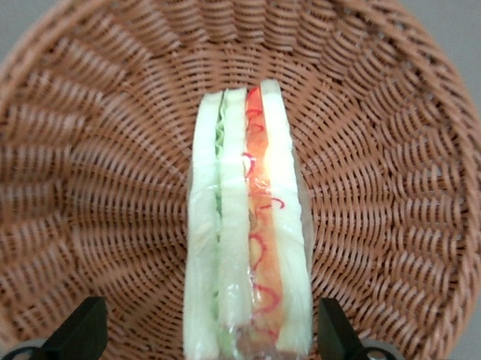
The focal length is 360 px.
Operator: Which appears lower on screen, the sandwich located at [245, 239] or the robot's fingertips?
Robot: The robot's fingertips.
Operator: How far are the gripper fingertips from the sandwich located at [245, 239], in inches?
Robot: 1.7in.
